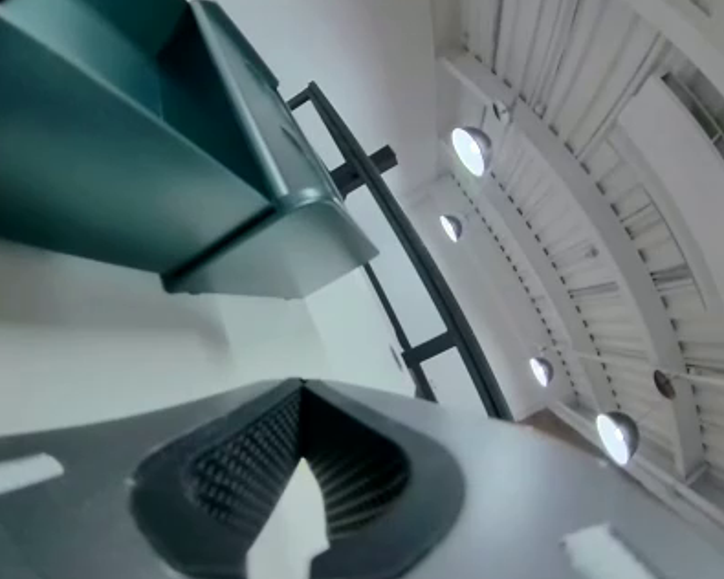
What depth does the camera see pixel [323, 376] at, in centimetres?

27.8 centimetres

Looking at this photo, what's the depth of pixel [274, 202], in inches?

4.1 inches

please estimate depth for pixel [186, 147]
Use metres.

0.063 metres

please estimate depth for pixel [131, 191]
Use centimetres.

6.6 centimetres

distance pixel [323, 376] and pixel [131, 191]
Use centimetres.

24.6 centimetres

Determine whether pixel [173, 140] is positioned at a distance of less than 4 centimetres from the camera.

no

